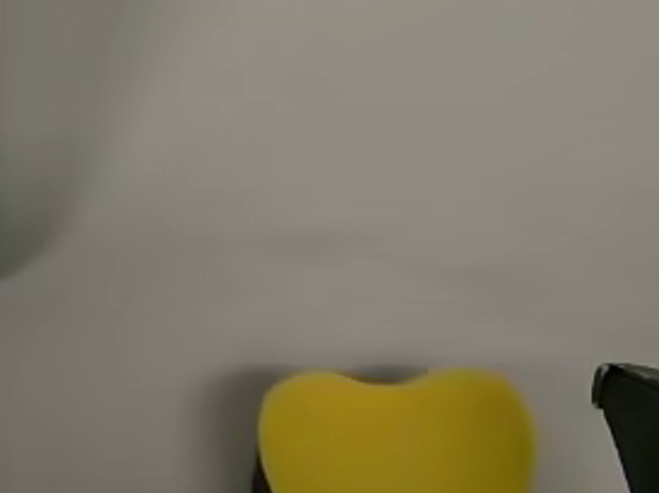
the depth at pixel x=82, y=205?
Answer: about 15 cm
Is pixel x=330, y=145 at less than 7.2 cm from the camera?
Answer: no
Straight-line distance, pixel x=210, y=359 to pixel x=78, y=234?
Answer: about 3 cm
